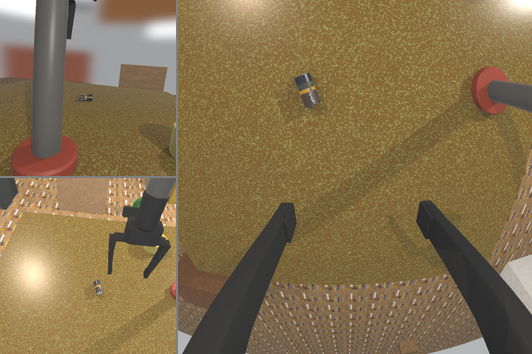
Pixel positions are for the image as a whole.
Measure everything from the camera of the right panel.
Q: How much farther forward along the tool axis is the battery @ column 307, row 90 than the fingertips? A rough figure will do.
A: 19 centimetres
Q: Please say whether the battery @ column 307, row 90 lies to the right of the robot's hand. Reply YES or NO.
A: NO
